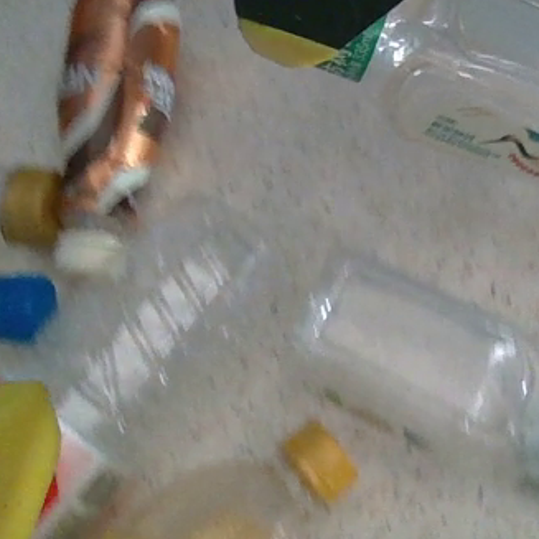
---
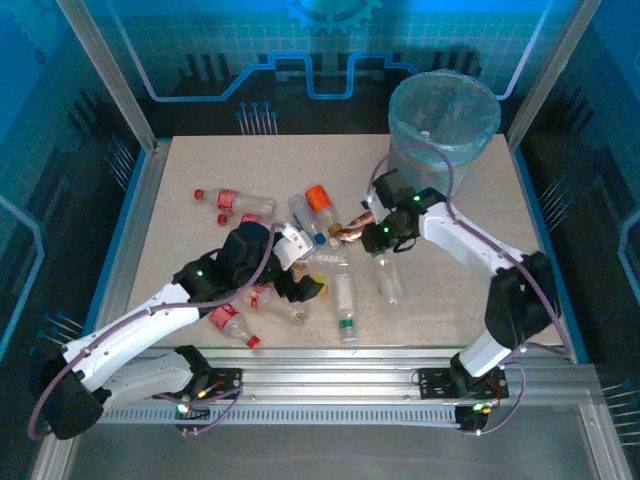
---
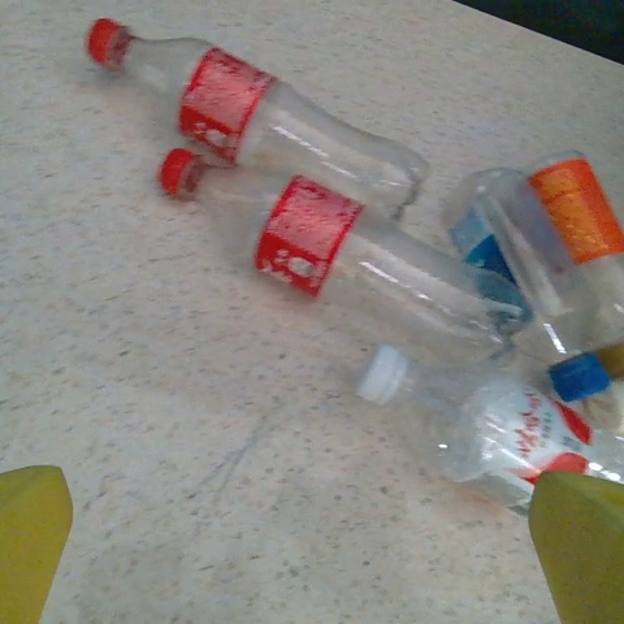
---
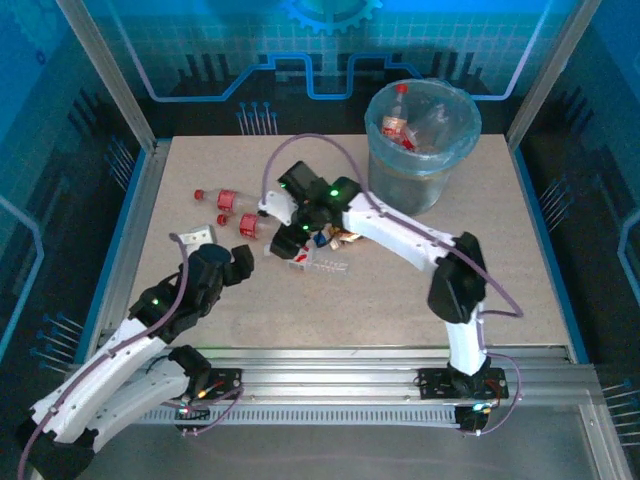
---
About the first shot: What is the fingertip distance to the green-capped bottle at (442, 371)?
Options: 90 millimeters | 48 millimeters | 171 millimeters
171 millimeters
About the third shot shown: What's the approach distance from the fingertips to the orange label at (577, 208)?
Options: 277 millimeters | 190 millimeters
277 millimeters
